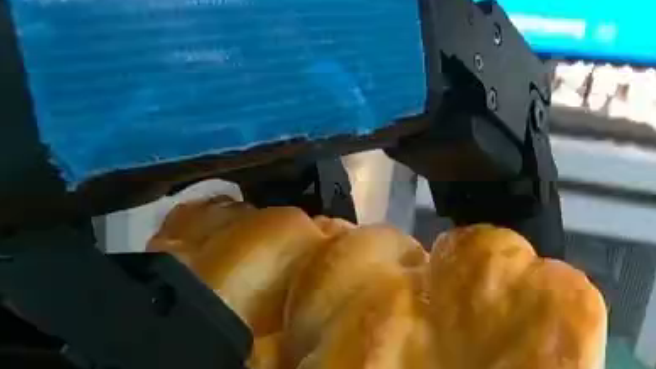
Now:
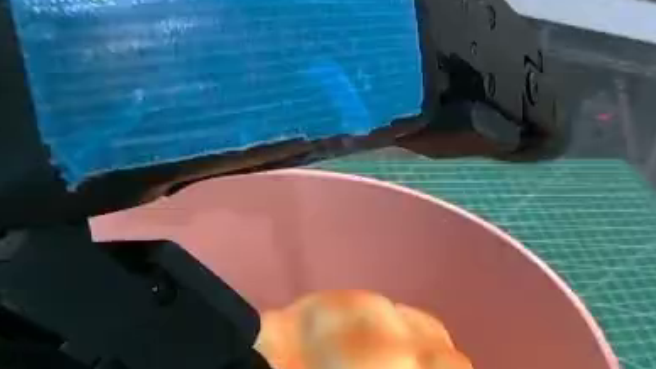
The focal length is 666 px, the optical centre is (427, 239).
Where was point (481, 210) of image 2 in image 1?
hidden
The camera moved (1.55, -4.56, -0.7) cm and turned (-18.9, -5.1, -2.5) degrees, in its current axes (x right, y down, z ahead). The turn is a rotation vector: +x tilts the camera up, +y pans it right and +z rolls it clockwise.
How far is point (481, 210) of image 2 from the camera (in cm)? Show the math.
Match in image 1: hidden, so can't triangulate
Estimated depth ≈ 42.0 cm
